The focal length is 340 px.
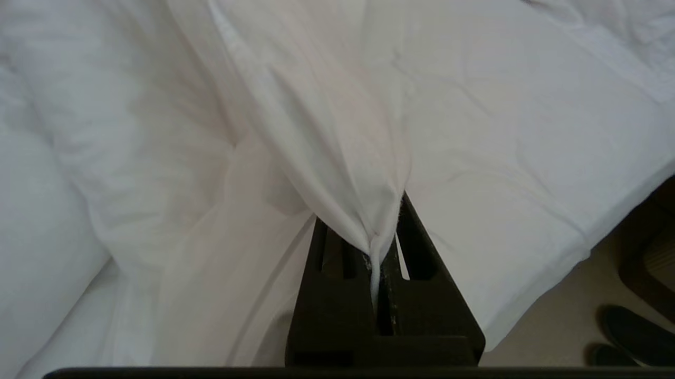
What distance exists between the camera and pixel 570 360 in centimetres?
89.6

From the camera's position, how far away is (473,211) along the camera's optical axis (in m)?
0.431

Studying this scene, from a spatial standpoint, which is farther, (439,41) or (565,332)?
(565,332)

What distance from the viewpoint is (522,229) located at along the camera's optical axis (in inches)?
17.06

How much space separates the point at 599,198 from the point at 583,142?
9.3cm

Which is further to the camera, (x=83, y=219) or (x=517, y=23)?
(x=517, y=23)

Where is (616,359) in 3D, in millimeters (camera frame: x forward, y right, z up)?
(878, 737, -446)

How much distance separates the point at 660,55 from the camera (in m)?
0.586

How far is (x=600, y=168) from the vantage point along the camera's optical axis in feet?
1.630

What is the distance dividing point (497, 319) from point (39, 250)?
1.565ft

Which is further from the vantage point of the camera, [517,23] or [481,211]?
[517,23]

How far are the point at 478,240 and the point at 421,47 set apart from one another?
381mm

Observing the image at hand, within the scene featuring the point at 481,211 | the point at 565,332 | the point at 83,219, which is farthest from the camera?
the point at 565,332

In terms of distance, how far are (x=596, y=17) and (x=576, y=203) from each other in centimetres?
41.2

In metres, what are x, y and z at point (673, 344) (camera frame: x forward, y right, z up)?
(0.856, 0.863, -0.397)

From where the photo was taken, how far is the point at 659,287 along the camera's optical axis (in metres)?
0.912

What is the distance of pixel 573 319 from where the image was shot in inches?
37.41

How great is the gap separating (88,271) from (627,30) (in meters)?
0.902

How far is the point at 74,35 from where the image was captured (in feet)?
0.993

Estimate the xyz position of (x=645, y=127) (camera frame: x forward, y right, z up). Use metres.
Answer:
(0.536, 0.496, 0.100)

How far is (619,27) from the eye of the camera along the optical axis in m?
0.611

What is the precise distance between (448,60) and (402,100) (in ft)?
0.450

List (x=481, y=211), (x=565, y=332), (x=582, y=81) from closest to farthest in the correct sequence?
1. (x=481, y=211)
2. (x=582, y=81)
3. (x=565, y=332)
